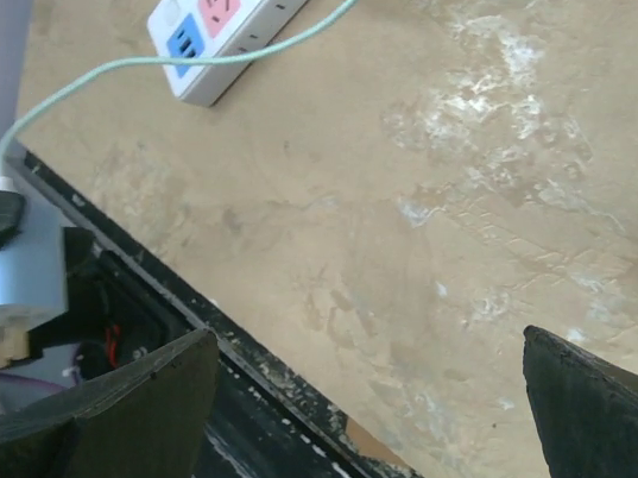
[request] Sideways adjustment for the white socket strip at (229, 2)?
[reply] Left by 9.4 centimetres.
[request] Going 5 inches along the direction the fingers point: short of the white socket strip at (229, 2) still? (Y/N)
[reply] Y.
